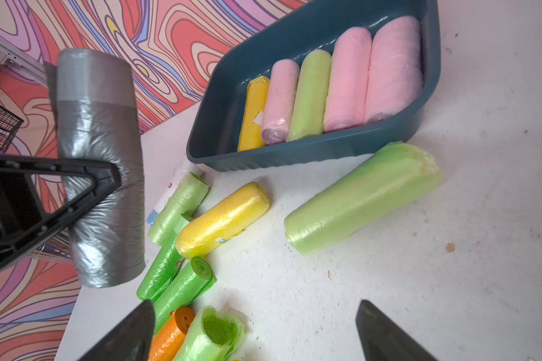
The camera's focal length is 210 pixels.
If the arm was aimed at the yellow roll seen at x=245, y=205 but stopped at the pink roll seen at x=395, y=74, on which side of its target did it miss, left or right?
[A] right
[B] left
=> [A] right
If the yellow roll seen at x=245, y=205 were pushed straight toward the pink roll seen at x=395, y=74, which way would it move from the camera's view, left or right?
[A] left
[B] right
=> [B] right
